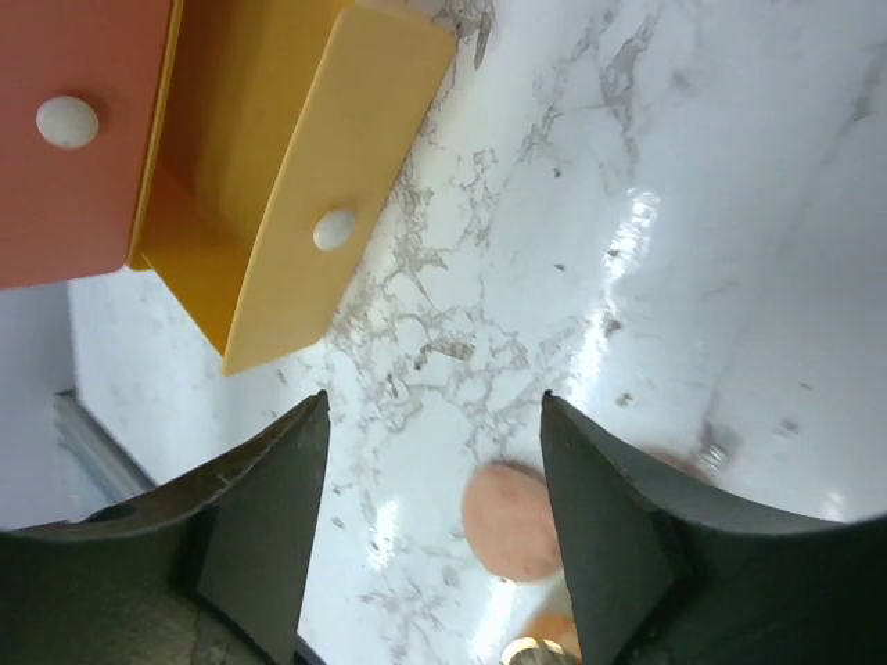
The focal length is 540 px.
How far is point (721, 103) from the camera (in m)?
0.18
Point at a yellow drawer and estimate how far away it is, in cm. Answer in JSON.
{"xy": [247, 110], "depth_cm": 31.0}
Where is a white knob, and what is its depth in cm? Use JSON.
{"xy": [65, 118], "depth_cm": 21.2}
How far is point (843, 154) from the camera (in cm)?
16.1
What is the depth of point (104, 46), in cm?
21.0
